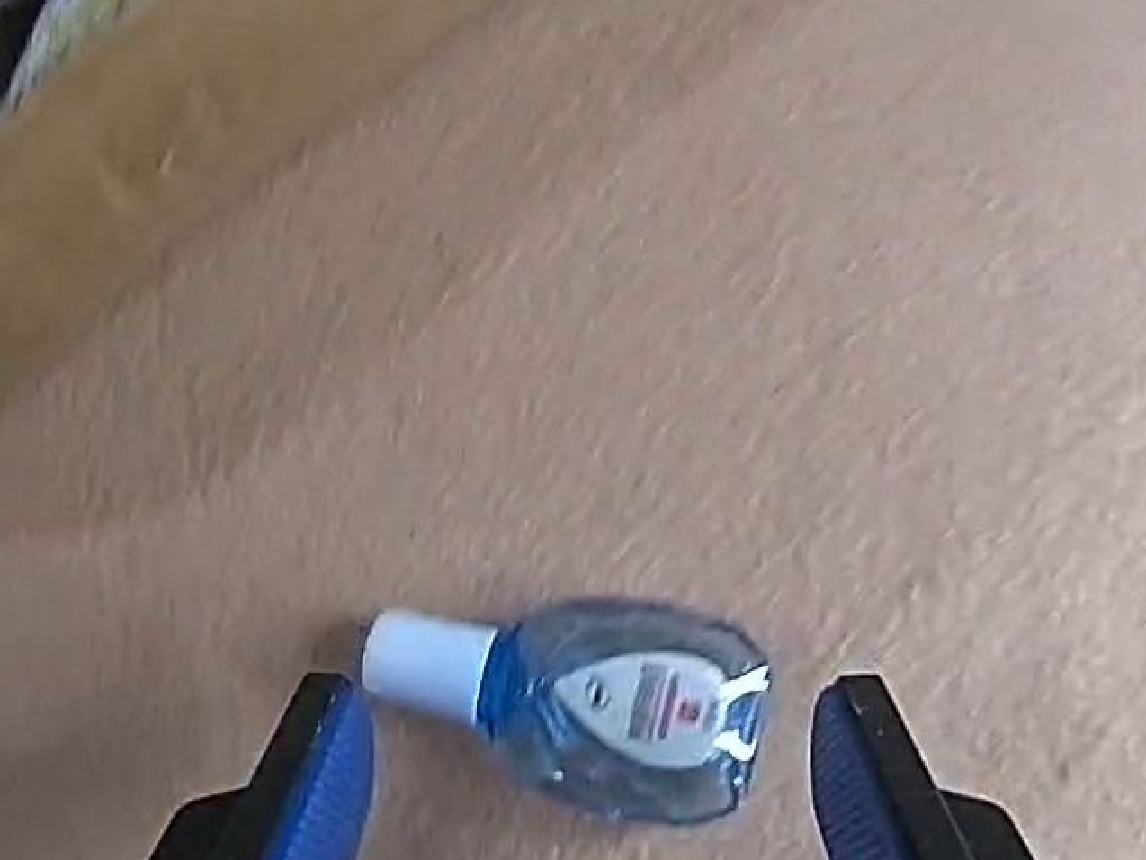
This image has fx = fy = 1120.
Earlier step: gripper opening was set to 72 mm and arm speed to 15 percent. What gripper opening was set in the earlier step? The gripper opening was set to 72 mm.
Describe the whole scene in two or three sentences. A clear, bluish bottle with a white cap and a pale label lies on its side on a plain pinkish-tan surface. The two black and blue fingers of a gripper reach in from the bottom edge, one on each side. A yellowish-brown band crosses the top left corner.
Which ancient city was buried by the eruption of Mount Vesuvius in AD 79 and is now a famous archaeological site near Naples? The city was Pompeii.
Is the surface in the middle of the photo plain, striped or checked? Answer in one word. Plain
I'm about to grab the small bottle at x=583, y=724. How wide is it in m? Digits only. 0.026
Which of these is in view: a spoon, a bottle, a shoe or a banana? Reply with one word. Bottle
